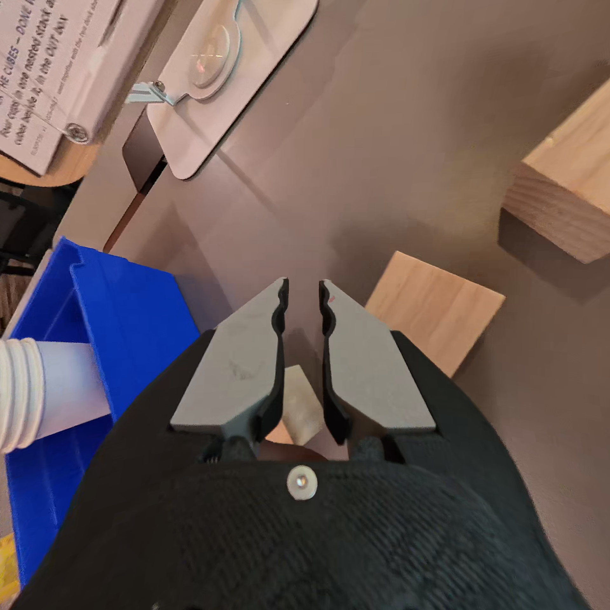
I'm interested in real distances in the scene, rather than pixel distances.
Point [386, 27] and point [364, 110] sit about 6.0 cm from each other.
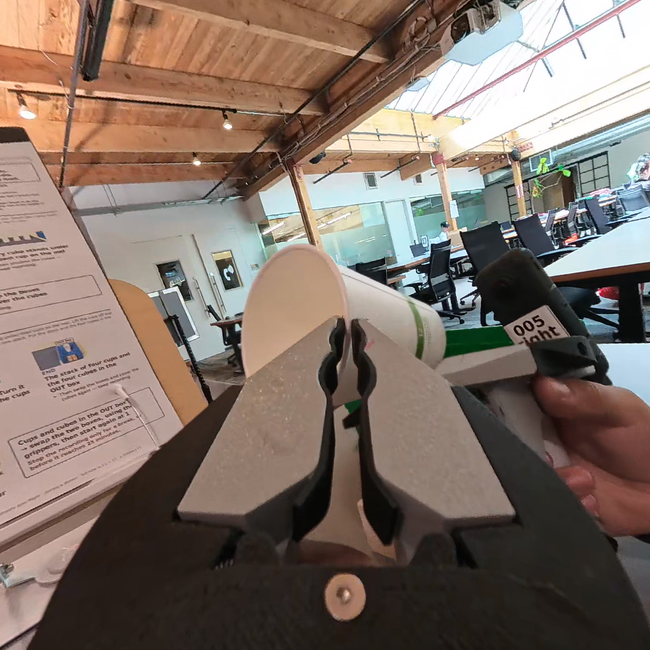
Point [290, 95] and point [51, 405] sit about 554.5 cm from each other.
